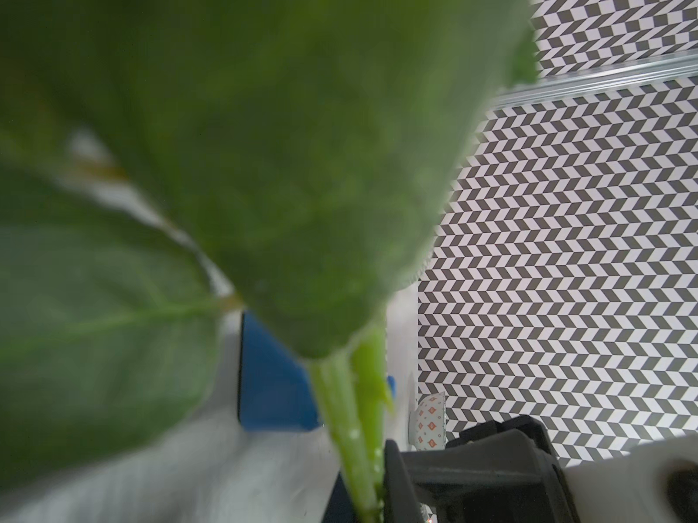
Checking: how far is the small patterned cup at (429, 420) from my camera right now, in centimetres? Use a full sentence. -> The scene depth at the small patterned cup at (429, 420) is 46.7 centimeters.
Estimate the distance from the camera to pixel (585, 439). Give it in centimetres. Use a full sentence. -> Pixel (585, 439) sits 58.9 centimeters from the camera.
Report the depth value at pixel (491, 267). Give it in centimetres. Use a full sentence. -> The z-distance from the camera to pixel (491, 267) is 66.4 centimeters.
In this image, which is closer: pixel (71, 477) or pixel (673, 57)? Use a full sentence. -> Checking pixel (71, 477) against pixel (673, 57), the one with less depth is pixel (71, 477).
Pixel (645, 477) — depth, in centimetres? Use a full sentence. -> The distance from the camera to pixel (645, 477) is 9.6 centimeters.
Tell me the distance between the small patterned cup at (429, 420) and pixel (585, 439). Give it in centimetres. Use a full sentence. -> Measured point to point, the small patterned cup at (429, 420) and pixel (585, 439) are 37.9 centimeters apart.
